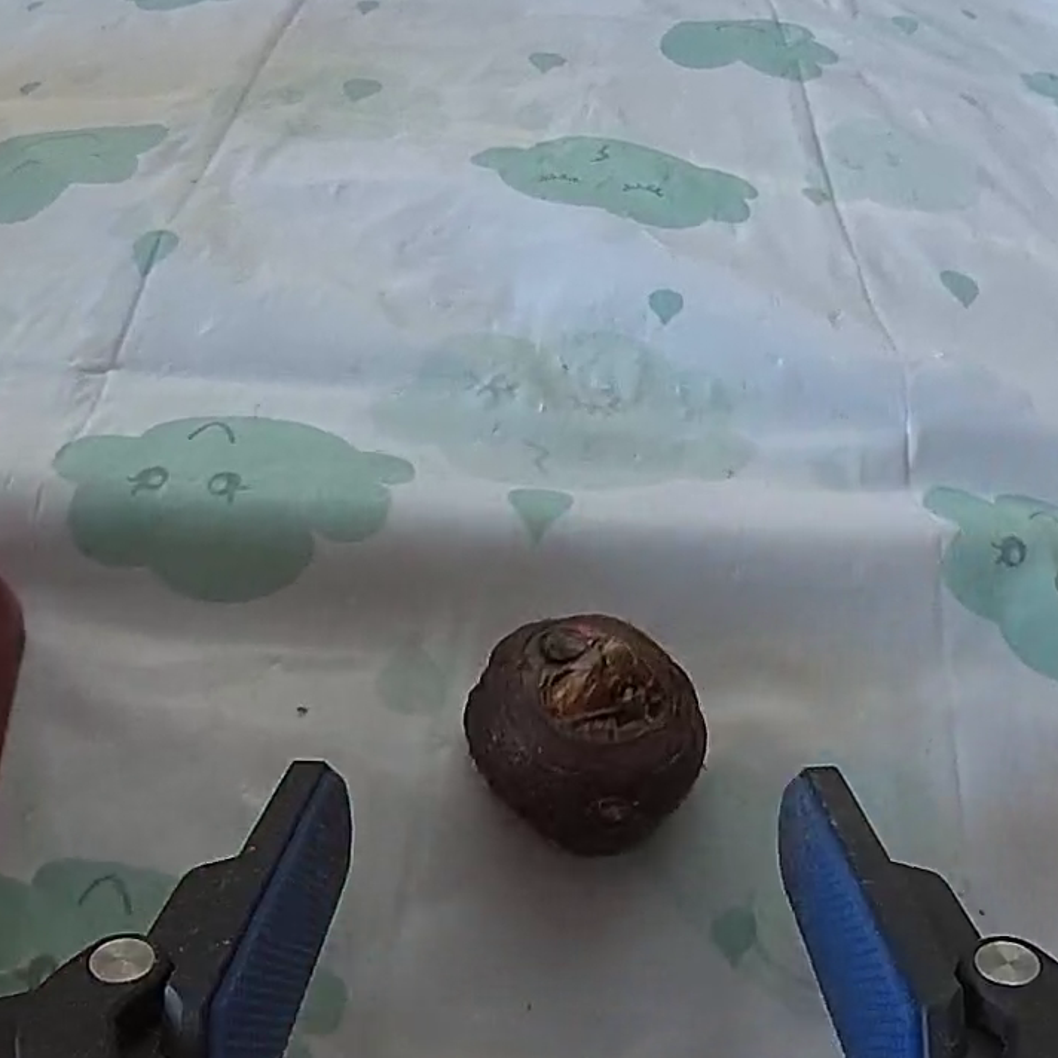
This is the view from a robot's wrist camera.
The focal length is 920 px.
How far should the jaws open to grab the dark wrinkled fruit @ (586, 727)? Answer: 1.4 inches
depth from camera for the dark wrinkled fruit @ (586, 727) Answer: 5.0 inches
